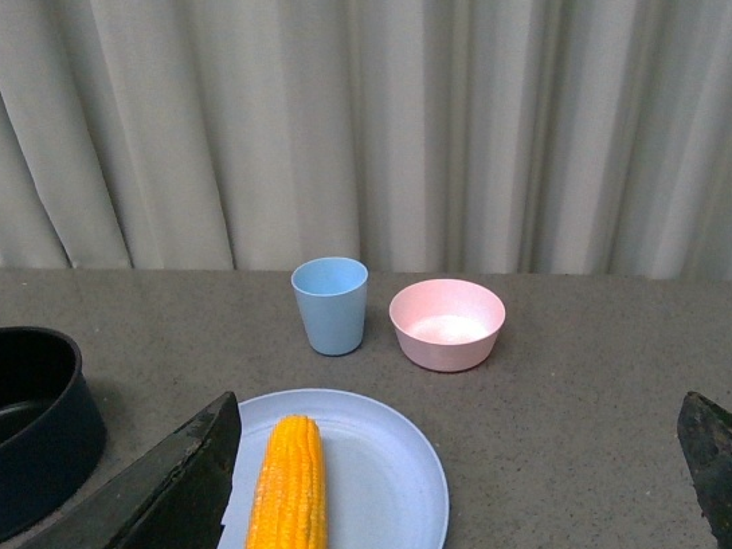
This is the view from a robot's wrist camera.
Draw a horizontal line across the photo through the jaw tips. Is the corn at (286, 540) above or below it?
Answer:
below
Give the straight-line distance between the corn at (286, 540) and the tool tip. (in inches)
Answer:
~10.8 inches
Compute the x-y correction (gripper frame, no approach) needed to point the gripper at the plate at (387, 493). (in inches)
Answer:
left: 0.9 inches; down: 10.6 inches
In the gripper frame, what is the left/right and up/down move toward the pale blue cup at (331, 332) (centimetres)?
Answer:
left: 8.4 centimetres; down: 24.2 centimetres
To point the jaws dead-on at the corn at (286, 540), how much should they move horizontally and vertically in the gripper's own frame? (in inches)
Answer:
left: 3.2 inches; down: 9.0 inches
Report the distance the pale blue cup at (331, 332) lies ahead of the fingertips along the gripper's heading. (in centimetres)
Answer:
~36.9 centimetres
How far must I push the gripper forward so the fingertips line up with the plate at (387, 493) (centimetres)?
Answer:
~19.6 centimetres
